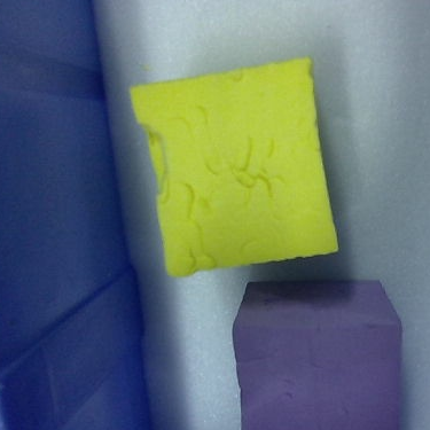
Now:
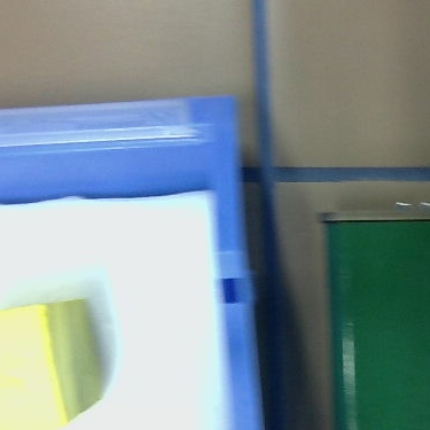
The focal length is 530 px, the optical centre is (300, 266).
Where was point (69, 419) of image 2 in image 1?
[332, 241]
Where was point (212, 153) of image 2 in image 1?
out of view
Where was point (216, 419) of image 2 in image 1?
out of view
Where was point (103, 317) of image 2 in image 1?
[338, 105]
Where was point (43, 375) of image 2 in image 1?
[305, 173]
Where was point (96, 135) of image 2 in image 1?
out of view
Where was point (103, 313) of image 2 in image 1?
[338, 100]
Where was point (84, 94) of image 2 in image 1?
out of view
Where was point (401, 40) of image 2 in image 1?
out of view
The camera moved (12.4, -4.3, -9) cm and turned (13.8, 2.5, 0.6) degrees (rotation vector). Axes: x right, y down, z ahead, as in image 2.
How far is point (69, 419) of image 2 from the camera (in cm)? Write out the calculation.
Same point in image 1: (332, 241)
Lens distortion: small
Without the rotation = (332, 241) rotated by (-13.8, -2.5, -0.6) degrees = (309, 370)
Shift in x = 309 - 69 = 240 px
Pixels from centre = 309 - 300 = 9 px
Depth = (focal length × move right - pixels from centre × move ahead) / shift = (530 × 12.4 - 9 × (-9)) / 240 = (6572 - (-81)) / 240 = 6653 / 240 = 27.7 cm
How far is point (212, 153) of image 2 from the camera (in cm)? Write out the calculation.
Same point in image 1: out of view, so can't triangulate
Depth by eye ≈ 28.1 cm
